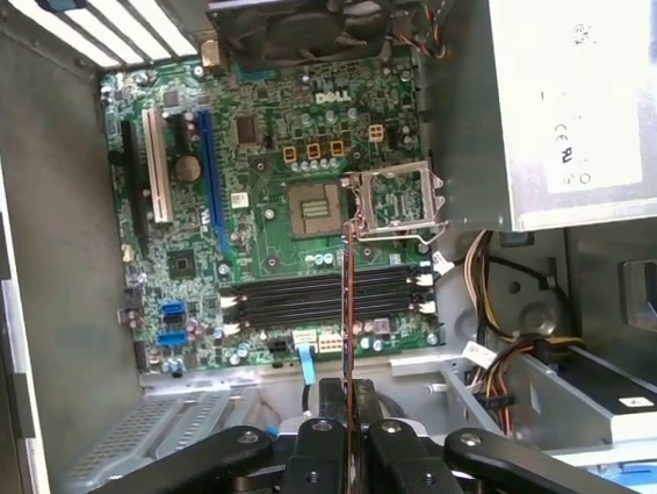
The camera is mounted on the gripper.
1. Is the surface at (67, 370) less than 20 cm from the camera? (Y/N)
N
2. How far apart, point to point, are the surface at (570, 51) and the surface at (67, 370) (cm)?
32.7 cm
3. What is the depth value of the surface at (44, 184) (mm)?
280 mm
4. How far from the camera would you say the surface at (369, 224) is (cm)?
35.0 cm
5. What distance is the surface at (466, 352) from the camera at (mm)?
340 mm
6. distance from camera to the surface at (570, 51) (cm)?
21.1 cm
